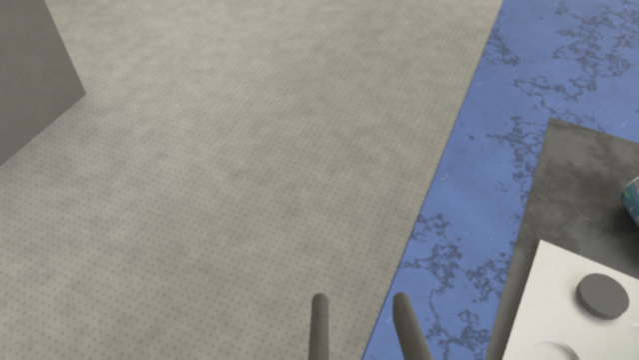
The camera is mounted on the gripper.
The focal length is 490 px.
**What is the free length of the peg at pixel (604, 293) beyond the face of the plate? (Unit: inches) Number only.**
0.4

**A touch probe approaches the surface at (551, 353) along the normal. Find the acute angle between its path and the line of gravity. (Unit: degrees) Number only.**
0

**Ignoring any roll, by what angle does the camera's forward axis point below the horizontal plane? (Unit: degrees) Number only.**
49

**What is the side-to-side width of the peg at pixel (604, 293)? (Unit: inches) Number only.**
2.0

